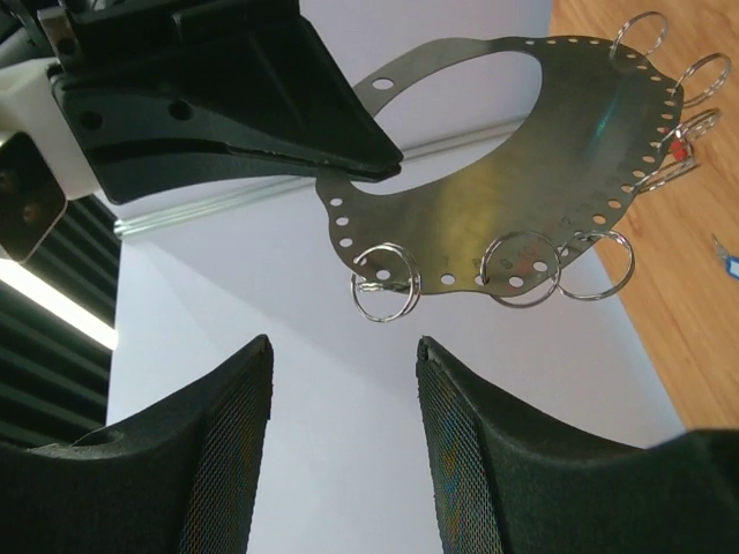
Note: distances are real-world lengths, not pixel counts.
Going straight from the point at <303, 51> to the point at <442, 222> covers 9.6 cm.
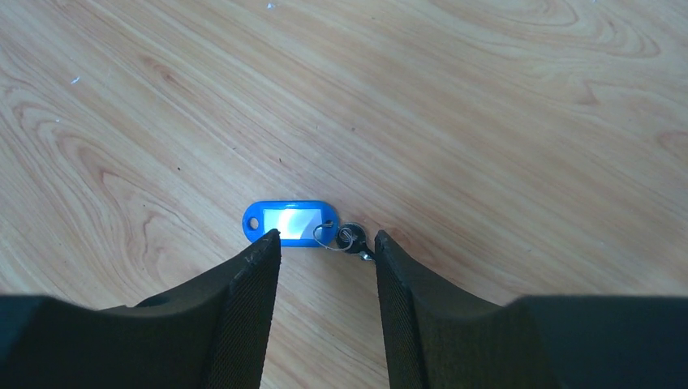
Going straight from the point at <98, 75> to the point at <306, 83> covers 12.6 cm.
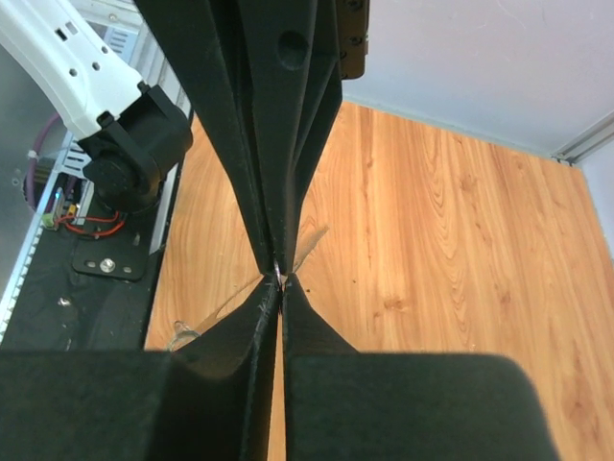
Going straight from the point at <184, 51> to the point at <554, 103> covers 78.7 cm.
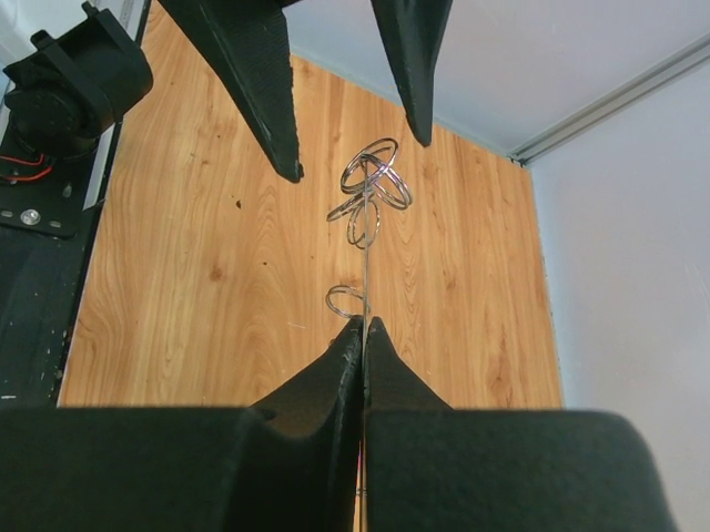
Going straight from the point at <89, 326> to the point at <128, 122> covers 21.7 cm.
